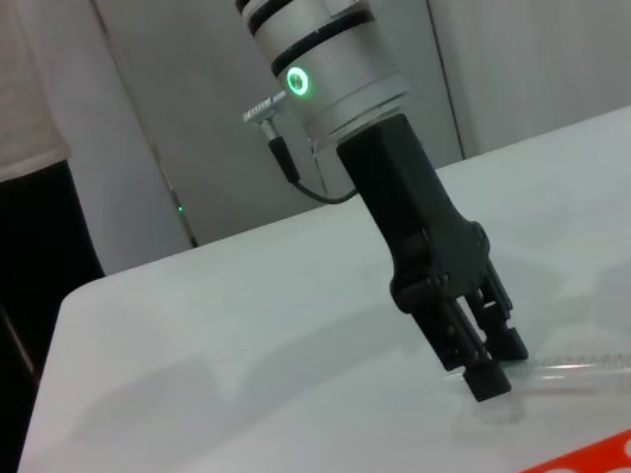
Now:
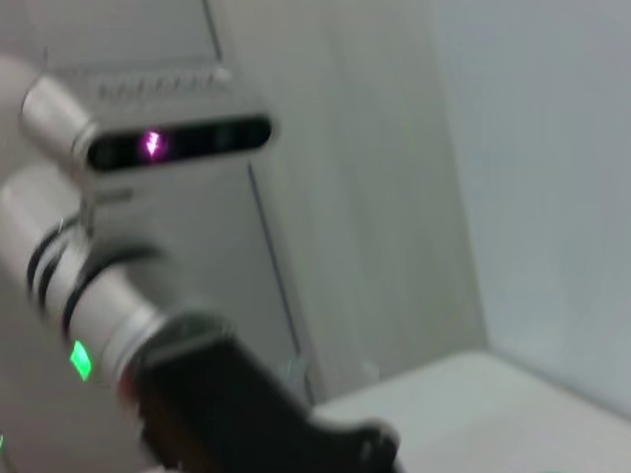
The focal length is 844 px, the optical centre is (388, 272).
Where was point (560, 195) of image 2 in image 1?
out of view
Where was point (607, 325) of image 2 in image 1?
out of view
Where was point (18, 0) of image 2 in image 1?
out of view
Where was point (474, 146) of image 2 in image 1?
out of view
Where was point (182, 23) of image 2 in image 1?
out of view
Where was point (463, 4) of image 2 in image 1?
out of view
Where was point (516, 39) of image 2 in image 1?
out of view
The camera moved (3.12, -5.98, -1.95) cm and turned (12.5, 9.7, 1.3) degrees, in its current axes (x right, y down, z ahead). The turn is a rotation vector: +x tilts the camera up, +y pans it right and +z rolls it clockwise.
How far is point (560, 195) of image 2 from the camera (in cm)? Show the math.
Same point in image 1: out of view, so can't triangulate
Estimated depth ≈ 67.9 cm
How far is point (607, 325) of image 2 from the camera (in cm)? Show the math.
Same point in image 1: out of view, so can't triangulate
Estimated depth ≈ 68.6 cm
